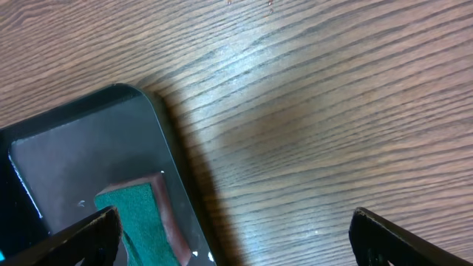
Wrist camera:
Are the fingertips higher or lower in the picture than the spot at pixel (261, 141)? Lower.
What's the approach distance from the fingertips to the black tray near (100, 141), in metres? 0.127 m.
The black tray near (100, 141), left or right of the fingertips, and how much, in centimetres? Left: 12.6 cm.
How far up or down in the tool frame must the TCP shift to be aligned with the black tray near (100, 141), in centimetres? Down: 3.0 cm.
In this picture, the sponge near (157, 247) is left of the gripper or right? Left.
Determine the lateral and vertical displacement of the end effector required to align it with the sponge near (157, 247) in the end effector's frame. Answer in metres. Left: 0.068 m, then down: 0.107 m.
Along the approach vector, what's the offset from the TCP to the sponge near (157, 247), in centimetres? 7.6 cm.
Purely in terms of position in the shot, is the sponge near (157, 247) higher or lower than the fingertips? Lower.
